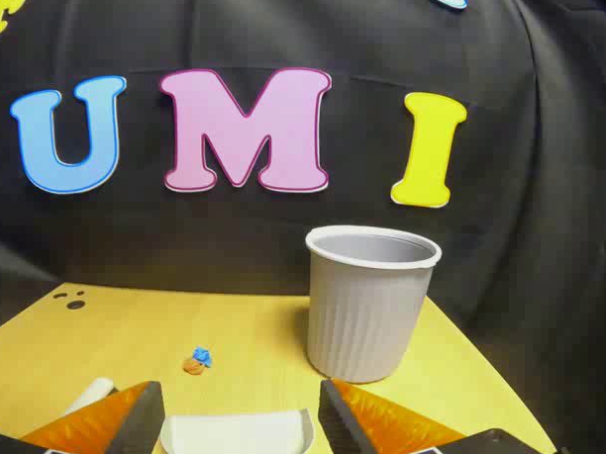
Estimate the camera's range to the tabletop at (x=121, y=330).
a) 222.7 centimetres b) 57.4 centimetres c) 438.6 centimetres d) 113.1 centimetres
b)
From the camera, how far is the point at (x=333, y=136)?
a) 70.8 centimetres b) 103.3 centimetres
a)
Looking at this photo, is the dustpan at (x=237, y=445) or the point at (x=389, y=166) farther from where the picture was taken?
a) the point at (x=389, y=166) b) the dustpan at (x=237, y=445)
a)
